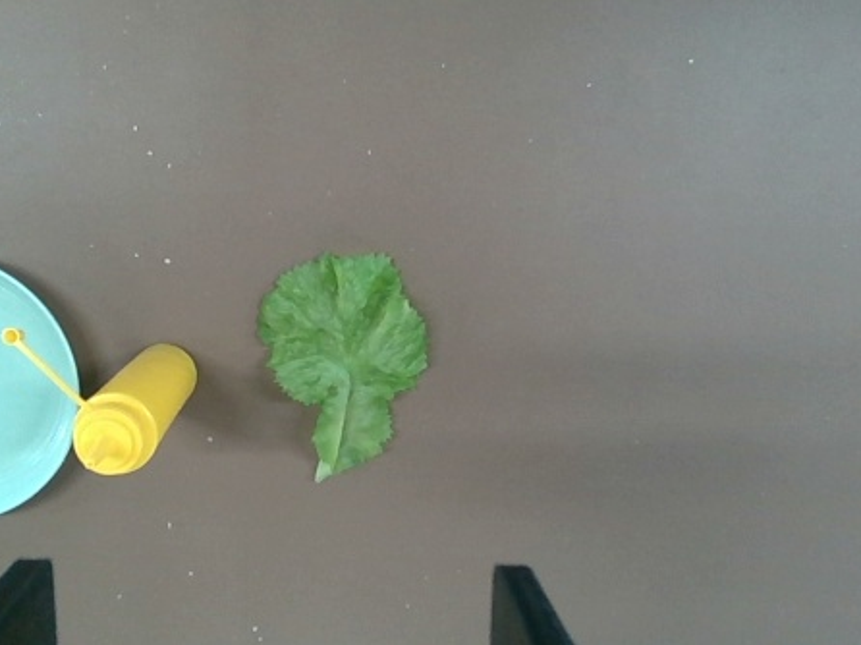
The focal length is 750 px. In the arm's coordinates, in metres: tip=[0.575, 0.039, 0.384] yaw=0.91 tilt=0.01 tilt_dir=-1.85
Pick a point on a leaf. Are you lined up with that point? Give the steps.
Leaf: pixel (344, 346)
Where the gripper would land: (315, 330)
Offset right in the picture: about 0.020 m
Offset up in the picture: about -0.011 m
Picture right, in the arm's axes = (cos(yaw), sin(yaw)) = (cos(0.91), sin(0.91)) = (0.614, 0.790)
Picture up, in the arm's axes = (-sin(yaw), cos(yaw)) = (-0.790, 0.614)
Move = offset right * picture right + offset up * picture up = 0.020 * (0.614, 0.790) + (-0.011) * (-0.790, 0.614) = (0.021, 0.009) m
Goal = tip + move = (0.575, 0.039) + (0.021, 0.009) = (0.596, 0.048) m
Distance to move = sqrt(0.021^2 + 0.009^2) = 0.023 m
Lined up (within 0.02 m)? 0.023 >= 0.02, so no
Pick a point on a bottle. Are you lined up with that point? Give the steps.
Bottle: pixel (138, 408)
Where the gripper would land: (315, 330)
Offset right in the picture: about -0.096 m
Offset up in the picture: about -0.023 m
Picture right, in the arm's axes = (cos(yaw), sin(yaw)) = (cos(0.91), sin(0.91)) = (0.614, 0.790)
Picture up, in the arm's axes = (-sin(yaw), cos(yaw)) = (-0.790, 0.614)
Move = offset right * picture right + offset up * picture up = -0.096 * (0.614, 0.790) + (-0.023) * (-0.790, 0.614) = (-0.041, -0.090) m
Goal = tip + move = (0.575, 0.039) + (-0.041, -0.090) = (0.534, -0.051) m
Distance to move = sqrt((-0.041)^2 + (-0.090)^2) = 0.099 m
Lined up (within 0.02 m)? 0.099 >= 0.02, so no
